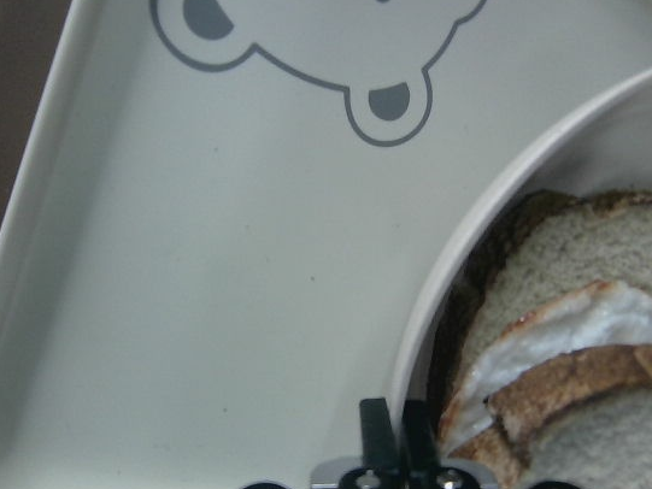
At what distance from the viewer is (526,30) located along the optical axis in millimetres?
219

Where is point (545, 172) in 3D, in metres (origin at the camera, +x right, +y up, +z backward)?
(0.064, 0.021, -0.159)

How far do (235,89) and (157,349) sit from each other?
93mm

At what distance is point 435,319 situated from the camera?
16.5 cm

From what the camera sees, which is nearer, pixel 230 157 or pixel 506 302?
pixel 506 302

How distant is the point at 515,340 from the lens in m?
0.154

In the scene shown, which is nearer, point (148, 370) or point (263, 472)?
point (148, 370)

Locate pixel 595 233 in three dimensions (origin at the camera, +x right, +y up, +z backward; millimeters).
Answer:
(78, 3, -158)

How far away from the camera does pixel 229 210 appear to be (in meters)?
0.196

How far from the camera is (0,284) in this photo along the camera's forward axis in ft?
0.570

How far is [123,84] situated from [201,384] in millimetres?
106

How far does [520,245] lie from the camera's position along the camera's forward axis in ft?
0.507

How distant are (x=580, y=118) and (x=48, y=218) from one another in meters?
0.161

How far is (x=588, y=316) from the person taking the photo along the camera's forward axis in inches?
6.12

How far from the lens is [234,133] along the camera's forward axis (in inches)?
7.55

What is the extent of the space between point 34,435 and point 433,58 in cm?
19.3

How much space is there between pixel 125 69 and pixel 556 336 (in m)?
0.153

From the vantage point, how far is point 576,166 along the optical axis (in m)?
0.161

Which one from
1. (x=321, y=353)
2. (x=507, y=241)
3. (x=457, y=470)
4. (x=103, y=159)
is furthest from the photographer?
(x=321, y=353)

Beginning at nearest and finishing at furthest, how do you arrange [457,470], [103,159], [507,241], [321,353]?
1. [457,470]
2. [507,241]
3. [103,159]
4. [321,353]

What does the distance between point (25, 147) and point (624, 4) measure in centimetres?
23.9

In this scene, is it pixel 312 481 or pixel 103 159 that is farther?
pixel 103 159

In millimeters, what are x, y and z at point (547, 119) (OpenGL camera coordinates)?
(94, 53, -232)
